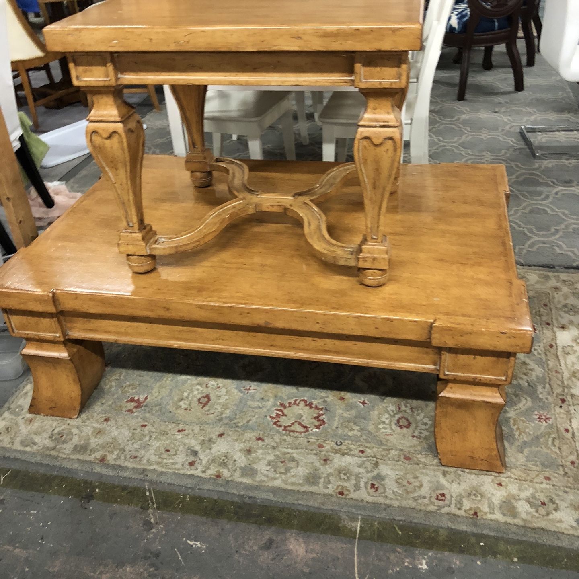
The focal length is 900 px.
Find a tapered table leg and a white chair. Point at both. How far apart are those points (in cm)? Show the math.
Tapered table leg: pixel (378, 177), depth ≈ 185.3 cm
White chair: pixel (239, 118), depth ≈ 275.1 cm
Difference in the image plane ≈ 44.5 cm
Depth difference = 275.1 - 185.3 = 89.8 cm
Distance = √(difference in the image plane² + depth difference²) = √(44.5² + 89.8²) = 100.2 cm
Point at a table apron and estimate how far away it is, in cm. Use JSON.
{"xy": [242, 68], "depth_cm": 181.0}
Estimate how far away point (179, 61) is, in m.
1.825
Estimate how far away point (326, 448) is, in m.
2.046
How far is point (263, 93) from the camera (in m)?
2.892
